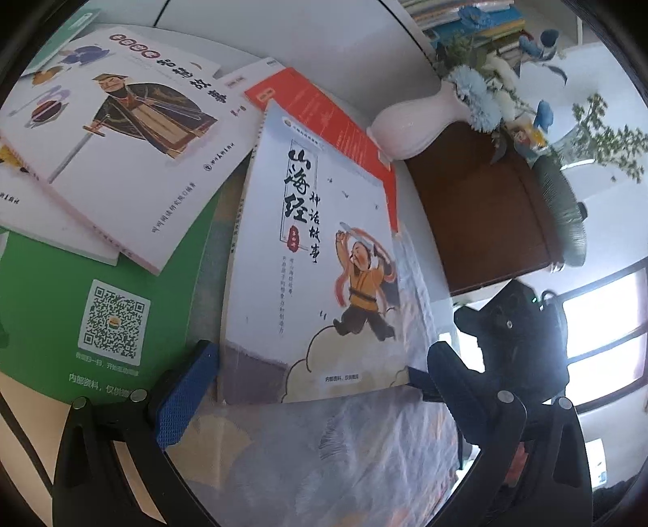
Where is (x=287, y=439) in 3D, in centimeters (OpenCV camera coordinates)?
(-2.0, 10.0, 12.3)

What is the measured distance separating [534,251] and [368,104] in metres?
0.394

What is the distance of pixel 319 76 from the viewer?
0.940 ft

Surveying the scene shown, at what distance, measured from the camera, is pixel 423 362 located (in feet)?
0.875

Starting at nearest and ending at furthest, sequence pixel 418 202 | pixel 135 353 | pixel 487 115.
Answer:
1. pixel 135 353
2. pixel 487 115
3. pixel 418 202

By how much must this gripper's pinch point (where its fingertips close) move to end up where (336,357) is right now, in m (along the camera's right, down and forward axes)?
(0.010, 0.023, 0.029)

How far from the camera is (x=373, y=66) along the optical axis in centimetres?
28.0

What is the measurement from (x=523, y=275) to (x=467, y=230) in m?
0.140

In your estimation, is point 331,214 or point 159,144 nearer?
point 159,144

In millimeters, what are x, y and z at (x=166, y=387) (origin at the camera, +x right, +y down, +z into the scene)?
(-53, 40, 67)

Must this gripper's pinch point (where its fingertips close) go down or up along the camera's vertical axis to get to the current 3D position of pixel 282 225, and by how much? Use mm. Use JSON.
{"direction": "up", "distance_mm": 64}

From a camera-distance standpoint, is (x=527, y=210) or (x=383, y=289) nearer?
(x=383, y=289)

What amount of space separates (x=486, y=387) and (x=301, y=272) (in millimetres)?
121

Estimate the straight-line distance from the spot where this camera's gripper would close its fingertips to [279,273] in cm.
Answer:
4.3

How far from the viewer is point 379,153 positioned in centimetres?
34.2

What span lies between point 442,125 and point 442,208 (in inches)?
6.66

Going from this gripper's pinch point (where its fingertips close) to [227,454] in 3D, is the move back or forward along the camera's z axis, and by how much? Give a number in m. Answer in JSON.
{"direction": "back", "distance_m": 0.035}

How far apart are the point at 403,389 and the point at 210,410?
0.633 feet

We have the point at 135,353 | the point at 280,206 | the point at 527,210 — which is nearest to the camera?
the point at 135,353

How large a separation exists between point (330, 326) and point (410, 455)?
0.192 m

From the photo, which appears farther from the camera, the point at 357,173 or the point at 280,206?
the point at 357,173

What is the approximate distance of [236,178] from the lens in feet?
0.487

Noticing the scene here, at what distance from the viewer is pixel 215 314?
11.6 cm

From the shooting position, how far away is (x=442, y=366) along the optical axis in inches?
3.47

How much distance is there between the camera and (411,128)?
0.312m

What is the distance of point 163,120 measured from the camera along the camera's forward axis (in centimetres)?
10.3

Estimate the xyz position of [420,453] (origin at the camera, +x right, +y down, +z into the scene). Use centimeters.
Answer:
(11.8, 21.6, 22.0)
